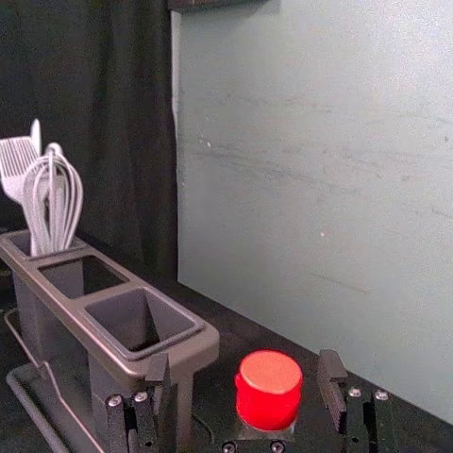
1. What gripper opening do I need for the red cap seen at 270,377?
Roughly 2.8 cm.
2. Estimate depth: the red cap seen at 270,377.
Roughly 16.3 cm.
